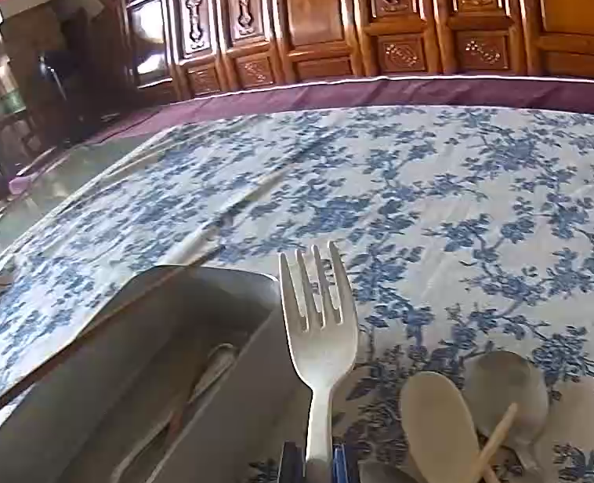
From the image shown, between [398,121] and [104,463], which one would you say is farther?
[398,121]

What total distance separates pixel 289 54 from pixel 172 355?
125.7cm

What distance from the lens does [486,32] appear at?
106.1 centimetres

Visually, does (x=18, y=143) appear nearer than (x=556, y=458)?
No

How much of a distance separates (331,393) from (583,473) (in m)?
0.130

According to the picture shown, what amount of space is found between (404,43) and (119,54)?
1175 millimetres

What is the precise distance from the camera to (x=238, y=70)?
1.504 m

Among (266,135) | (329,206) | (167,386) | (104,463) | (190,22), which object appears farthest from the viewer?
(190,22)

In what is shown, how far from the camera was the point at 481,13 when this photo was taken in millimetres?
1048

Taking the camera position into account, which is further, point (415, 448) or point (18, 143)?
point (18, 143)

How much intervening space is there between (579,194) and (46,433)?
1.402 ft

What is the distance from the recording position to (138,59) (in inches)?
68.69

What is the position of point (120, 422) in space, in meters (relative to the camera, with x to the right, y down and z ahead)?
(-0.112, 0.108, 0.270)

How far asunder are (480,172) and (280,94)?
96.6cm

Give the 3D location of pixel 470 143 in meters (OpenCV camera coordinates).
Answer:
(0.178, -0.109, 0.478)

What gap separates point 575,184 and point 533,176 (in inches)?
1.55

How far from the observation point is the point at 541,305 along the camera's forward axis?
0.262 m

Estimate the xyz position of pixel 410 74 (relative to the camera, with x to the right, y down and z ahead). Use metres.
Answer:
(0.291, -0.454, 1.215)

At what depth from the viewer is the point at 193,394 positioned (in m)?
0.272

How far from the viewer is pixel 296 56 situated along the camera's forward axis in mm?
1375

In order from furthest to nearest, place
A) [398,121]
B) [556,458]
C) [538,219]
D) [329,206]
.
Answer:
[398,121], [329,206], [538,219], [556,458]

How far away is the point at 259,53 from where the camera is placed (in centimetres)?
144.1

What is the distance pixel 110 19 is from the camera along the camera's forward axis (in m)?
1.730
